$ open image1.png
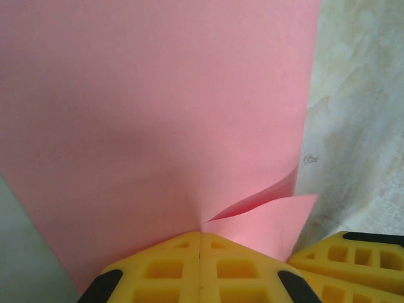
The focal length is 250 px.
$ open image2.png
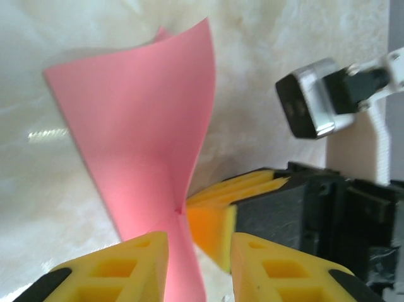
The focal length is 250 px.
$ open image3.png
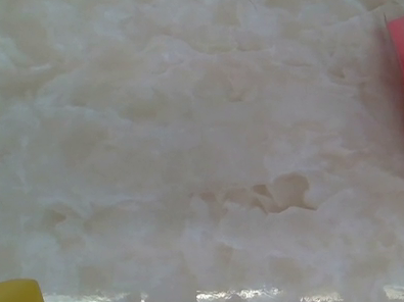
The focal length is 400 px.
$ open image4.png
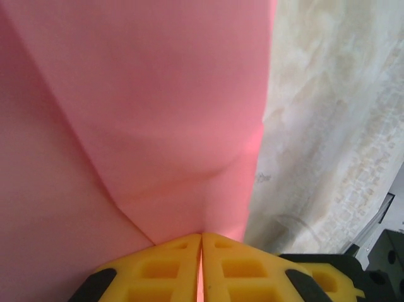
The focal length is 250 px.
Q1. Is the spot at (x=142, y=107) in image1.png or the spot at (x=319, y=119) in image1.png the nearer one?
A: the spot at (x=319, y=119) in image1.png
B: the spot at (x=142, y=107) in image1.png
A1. B

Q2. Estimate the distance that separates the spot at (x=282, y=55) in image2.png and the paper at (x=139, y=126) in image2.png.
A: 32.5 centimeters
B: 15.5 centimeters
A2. B

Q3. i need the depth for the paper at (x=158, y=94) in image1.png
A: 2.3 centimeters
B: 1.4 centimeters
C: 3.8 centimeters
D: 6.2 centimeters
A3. D

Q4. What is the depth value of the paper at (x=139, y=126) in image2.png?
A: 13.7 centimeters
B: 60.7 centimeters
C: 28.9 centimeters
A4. A

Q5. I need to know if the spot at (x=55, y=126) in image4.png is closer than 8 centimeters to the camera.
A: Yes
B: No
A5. A

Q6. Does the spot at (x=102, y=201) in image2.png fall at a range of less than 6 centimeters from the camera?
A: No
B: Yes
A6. A

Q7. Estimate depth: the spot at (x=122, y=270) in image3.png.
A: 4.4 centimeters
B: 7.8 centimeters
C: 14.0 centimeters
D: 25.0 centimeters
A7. D

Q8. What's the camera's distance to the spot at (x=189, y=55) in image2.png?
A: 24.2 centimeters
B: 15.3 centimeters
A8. B

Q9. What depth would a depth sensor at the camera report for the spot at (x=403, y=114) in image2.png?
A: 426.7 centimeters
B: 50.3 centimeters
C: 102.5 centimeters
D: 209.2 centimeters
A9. B

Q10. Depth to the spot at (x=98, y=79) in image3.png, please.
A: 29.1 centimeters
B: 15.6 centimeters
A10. A

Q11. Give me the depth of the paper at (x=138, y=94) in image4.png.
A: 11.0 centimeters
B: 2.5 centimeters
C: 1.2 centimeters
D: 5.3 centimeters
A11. D

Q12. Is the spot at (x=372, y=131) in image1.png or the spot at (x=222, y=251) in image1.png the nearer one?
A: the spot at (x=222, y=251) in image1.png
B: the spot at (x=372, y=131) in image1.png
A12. A

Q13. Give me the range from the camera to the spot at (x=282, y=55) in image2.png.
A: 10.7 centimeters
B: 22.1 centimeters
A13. B

